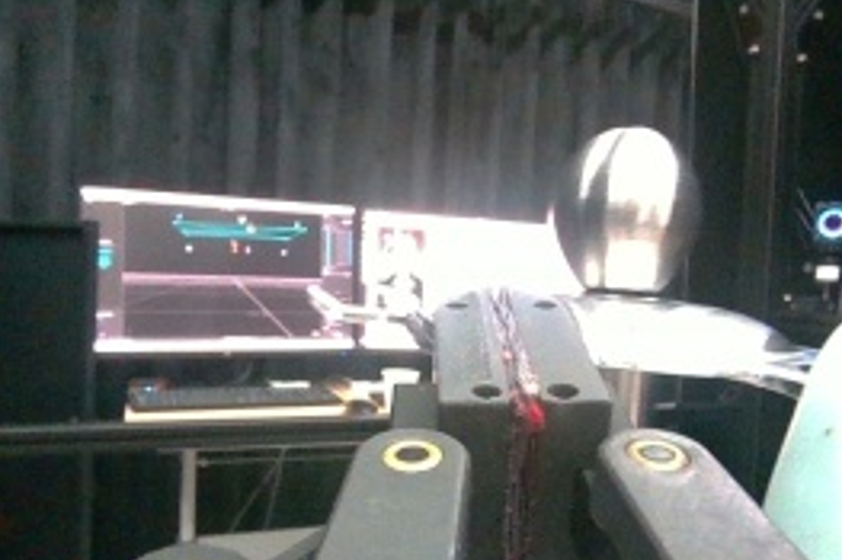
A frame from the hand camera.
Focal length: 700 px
What is the depth value of the knob near (625,209)? [centimetres] Roughly is fine. Leave out the unit. Answer: 14
How much is the width of the knob near (625,209)? [centimetres] Roughly is fine. Leave out the unit. Answer: 3
